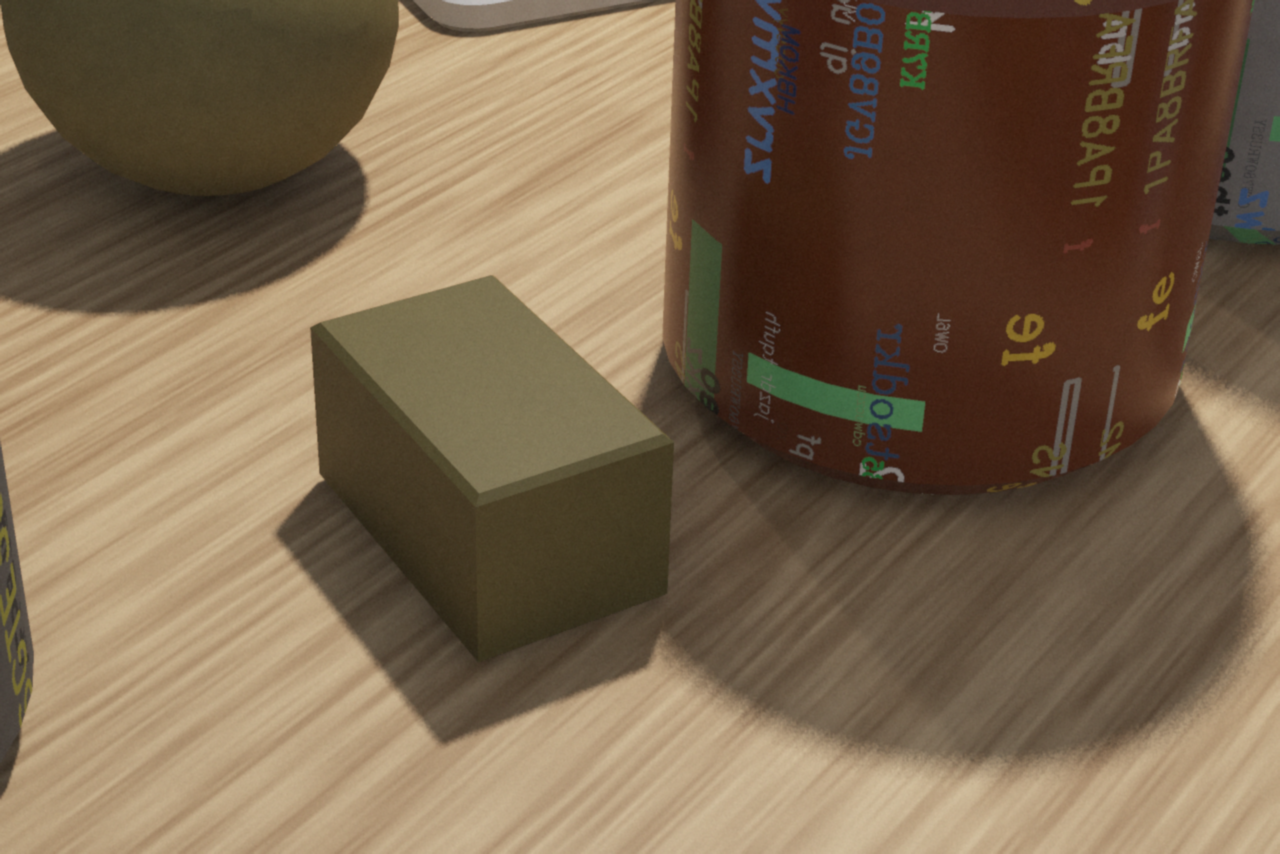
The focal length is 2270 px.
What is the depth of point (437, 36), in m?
0.46
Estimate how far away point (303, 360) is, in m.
0.35
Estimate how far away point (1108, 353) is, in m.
0.32
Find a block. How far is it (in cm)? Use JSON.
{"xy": [492, 464], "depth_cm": 28.6}
